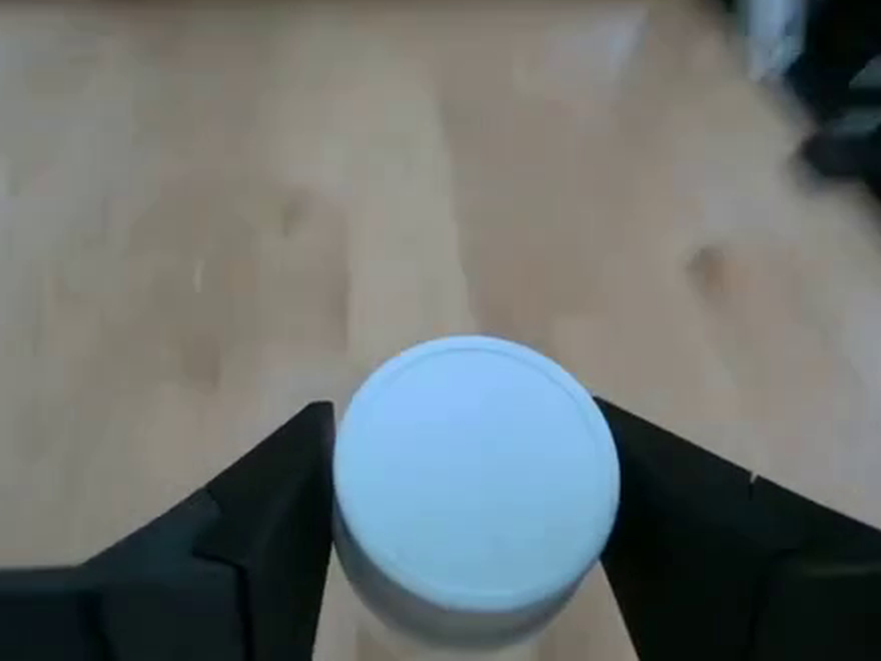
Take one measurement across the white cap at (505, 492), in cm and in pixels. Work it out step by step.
Actual size ≈ 3.5 cm
Edges: (335, 492), (619, 492)
Size in pixels = 619 − 335 = 284 px
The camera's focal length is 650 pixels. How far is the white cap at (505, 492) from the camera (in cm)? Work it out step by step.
Distance from the camera = focal length × actual size ÷ size in pixels = 650 × 3.5 ÷ 284 = 8.0 cm
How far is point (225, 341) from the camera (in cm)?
24.0
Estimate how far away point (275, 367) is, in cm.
23.3
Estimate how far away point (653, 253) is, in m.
0.269
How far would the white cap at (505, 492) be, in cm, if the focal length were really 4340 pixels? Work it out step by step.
Distance from the camera = focal length × actual size ÷ size in pixels = 4340 × 3.5 ÷ 284 = 53.5 cm
